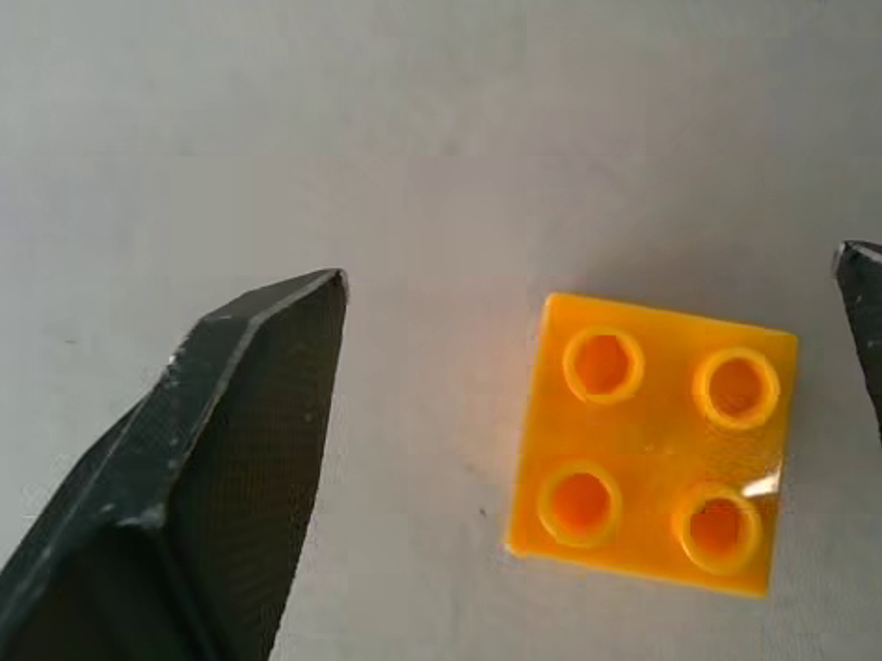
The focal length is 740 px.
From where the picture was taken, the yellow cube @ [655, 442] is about 9.7 centimetres away.
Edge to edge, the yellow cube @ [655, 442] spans 3.5 centimetres.
